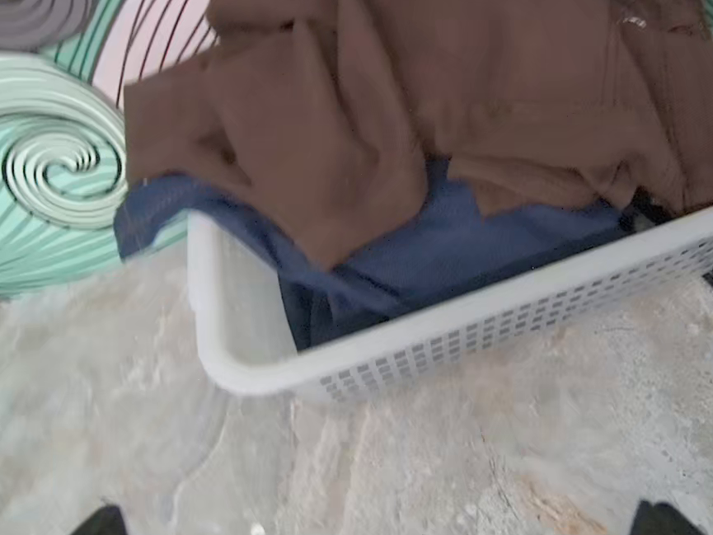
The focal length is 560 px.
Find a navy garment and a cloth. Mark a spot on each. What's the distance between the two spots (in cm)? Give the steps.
Navy garment: pixel (441, 256), depth ~ 32.1 cm
Cloth: pixel (424, 36), depth ~ 33.9 cm
Difference across the image ~ 12.5 cm
Depth difference = 33.9 - 32.1 = 1.8 cm
Distance = sqrt(difference across the image**2 + depth difference**2) = sqrt(12.5**2 + 1.8**2) = 12.6 cm
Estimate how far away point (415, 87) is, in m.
0.336
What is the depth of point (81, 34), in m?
0.401
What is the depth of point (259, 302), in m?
0.344
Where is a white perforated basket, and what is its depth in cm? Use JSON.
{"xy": [254, 363], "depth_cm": 28.6}
